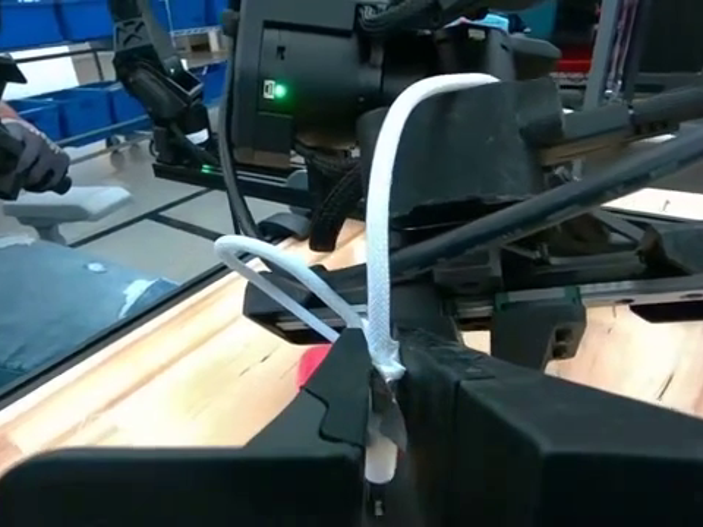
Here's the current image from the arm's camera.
camera to the spot at (51, 382) distance pls
(in centimeters) Answer: 25.3 cm
I'd like to know the distance between the spot at (109, 123) and the spot at (207, 125). (in centimeters) Answer: 312.7 cm
Is the spot at (151, 262) less than 250 cm away from where the picture was taken? Return a boolean. Answer: True
How far away from the viewer does the spot at (154, 22) sit, in centimeters? Answer: 53.6 cm
what depth is the spot at (207, 125) at
(in centimeters) Answer: 59.7 cm
ok so the spot at (196, 412) and the spot at (109, 123), which one is further away from the camera in this shot Answer: The spot at (109, 123)
